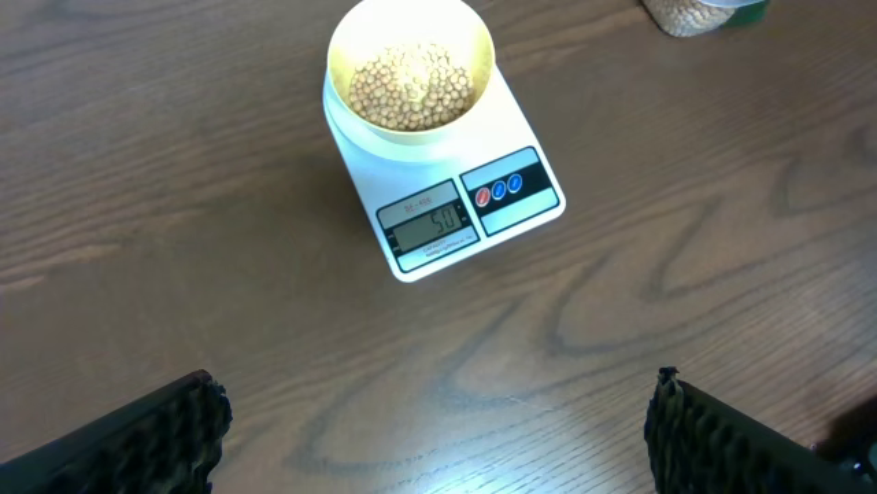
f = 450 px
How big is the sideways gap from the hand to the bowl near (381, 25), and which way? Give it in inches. Left by 1.9 inches.
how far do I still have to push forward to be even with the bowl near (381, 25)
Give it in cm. 31.3 centimetres.
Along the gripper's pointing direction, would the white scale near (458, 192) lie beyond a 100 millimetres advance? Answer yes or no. Yes.
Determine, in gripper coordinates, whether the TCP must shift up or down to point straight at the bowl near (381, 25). Up.
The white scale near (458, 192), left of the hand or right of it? Right.
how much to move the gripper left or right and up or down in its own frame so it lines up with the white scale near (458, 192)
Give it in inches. Right by 0.5 inches, then down by 1.8 inches.
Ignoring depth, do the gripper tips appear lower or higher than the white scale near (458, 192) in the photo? Lower.
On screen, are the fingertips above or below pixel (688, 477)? Above.
